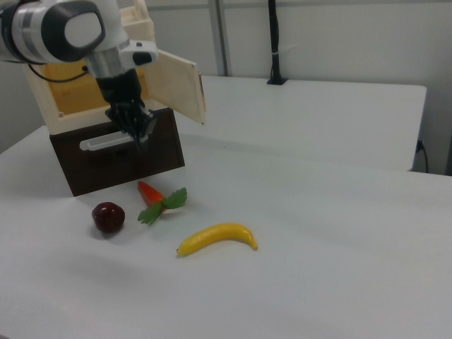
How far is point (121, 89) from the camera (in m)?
0.78
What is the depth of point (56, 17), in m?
0.63
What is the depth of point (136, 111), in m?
0.81
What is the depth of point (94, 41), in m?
0.68
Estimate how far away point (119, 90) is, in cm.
78.4
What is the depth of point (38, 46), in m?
0.65
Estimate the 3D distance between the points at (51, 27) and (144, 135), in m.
0.27
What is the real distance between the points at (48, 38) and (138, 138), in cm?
27.8
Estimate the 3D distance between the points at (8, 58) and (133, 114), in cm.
22.9
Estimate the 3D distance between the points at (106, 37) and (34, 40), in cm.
12.1
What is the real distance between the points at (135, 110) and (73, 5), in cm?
22.1
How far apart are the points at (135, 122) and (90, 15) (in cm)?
22.9
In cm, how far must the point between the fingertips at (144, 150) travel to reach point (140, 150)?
1.4
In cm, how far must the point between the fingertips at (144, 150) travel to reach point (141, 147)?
1.9
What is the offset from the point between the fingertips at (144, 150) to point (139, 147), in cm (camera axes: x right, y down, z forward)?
-0.7, -0.7, -1.7
